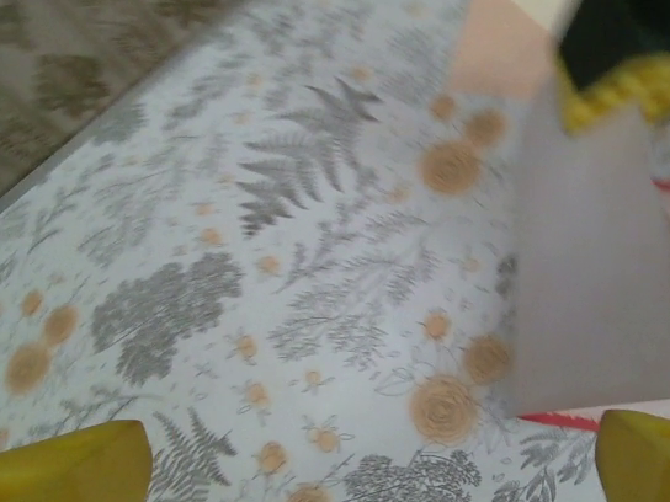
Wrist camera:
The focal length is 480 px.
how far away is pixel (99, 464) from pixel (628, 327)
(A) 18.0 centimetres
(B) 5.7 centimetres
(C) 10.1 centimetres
(A) 18.0 centimetres

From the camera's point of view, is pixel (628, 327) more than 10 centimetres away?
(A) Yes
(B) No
(A) Yes

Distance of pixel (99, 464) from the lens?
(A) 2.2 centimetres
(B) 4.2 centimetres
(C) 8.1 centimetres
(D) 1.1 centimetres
(C) 8.1 centimetres

